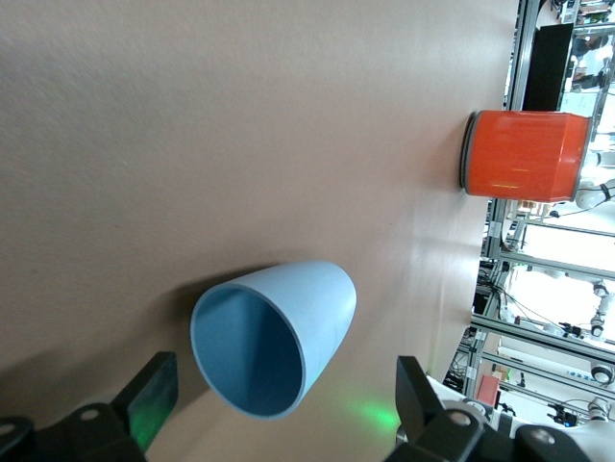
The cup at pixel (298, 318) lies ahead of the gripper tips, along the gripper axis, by 1.0 inches.
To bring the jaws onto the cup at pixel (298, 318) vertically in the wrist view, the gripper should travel 0.7 inches up.
